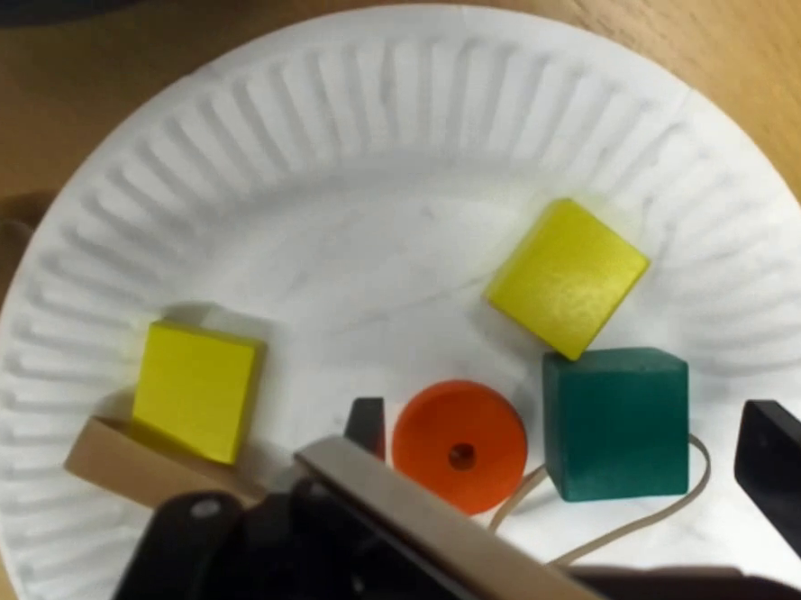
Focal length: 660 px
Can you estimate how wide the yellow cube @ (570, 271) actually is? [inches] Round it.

1 in

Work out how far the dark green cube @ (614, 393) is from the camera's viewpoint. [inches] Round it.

That's 6 in.

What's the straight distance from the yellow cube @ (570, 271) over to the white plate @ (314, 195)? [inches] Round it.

It comes to 3 in.

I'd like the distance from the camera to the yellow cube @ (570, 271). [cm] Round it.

I'd say 16 cm.

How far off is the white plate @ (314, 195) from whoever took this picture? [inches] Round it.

About 7 in from the camera.

